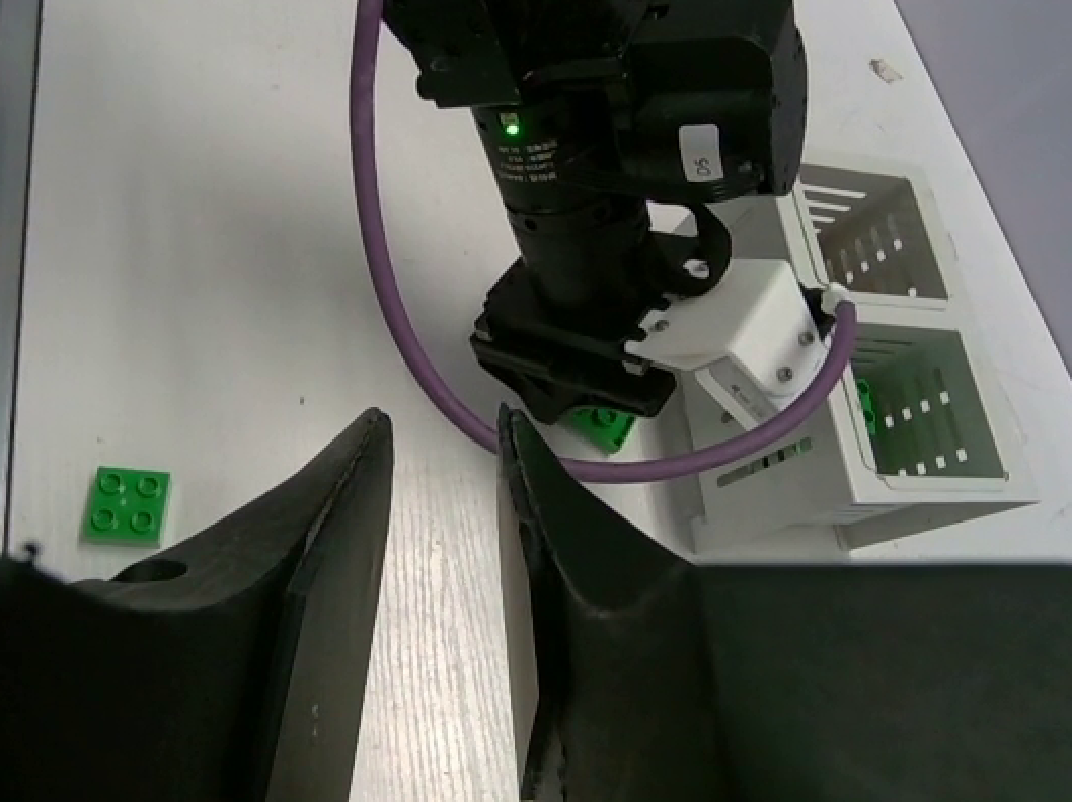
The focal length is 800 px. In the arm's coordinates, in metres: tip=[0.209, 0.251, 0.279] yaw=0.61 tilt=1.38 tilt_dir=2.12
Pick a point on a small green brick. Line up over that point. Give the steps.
Small green brick: pixel (126, 499)
Spot straight below the gripper: (297, 620)
Error right in the image ≈ -0.083 m
Error up in the image ≈ 0.045 m
Image right, in the arm's axes = (cos(yaw), sin(yaw)) = (cos(0.61), sin(0.61)) = (0.820, 0.573)
Image up, in the arm's axes = (-sin(yaw), cos(yaw)) = (-0.573, 0.820)
Move = error right × image right + error up × image up = -0.083 × (0.820, 0.573) + 0.045 × (-0.573, 0.820) = (-0.094, -0.011) m
Goal = tip + move = (0.209, 0.251) + (-0.094, -0.011) = (0.115, 0.240) m
Distance to move = √((-0.094)² + (-0.011)²) = 0.095 m
Lined up to begin with (within 0.02 m)? 0.095 ≥ 0.02, so no
